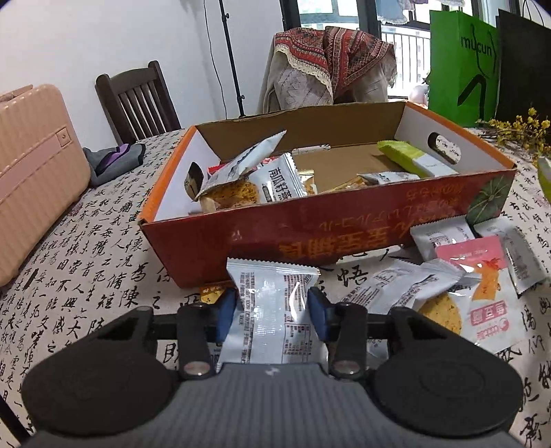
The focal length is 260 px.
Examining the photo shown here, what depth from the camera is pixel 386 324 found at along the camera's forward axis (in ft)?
0.30

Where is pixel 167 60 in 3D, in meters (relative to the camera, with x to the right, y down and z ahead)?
(-0.532, -0.855, 1.012)

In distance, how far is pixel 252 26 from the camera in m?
1.27

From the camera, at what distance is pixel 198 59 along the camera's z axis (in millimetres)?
1391

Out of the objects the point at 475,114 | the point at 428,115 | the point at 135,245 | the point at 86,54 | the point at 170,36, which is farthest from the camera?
the point at 170,36

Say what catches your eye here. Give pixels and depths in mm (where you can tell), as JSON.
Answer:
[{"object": "red cardboard box", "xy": [310, 220], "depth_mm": 163}, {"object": "tablecloth", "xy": [86, 275], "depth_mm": 226}, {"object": "white sachet", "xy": [442, 237], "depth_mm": 169}, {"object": "pink suitcase", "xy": [34, 179]}, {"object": "pink pouch", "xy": [482, 272], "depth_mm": 140}, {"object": "white foil packet", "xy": [271, 303], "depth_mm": 142}]

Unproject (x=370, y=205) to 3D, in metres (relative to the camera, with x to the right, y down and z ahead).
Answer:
(0.064, -0.016, 0.161)

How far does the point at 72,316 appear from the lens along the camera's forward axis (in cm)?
18.4

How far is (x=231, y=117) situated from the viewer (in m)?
1.62

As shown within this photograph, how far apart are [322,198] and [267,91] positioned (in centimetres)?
105.9

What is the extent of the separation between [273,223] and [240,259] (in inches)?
1.31

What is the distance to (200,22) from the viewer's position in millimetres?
1220

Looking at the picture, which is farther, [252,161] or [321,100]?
[321,100]

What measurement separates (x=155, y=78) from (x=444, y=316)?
117.7 centimetres

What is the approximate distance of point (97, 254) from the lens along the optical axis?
25.0cm

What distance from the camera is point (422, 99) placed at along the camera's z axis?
2805 millimetres

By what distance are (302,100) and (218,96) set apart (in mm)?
951

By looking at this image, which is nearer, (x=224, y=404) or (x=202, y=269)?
(x=224, y=404)
